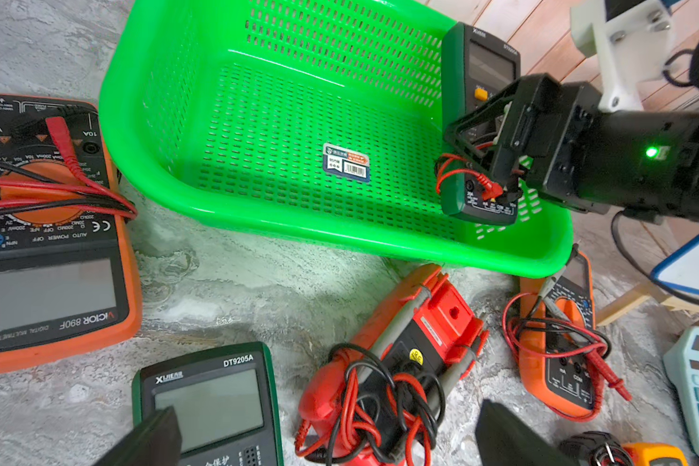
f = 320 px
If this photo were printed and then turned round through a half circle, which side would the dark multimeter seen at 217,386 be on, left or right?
right
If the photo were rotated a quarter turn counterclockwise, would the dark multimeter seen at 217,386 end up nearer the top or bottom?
bottom
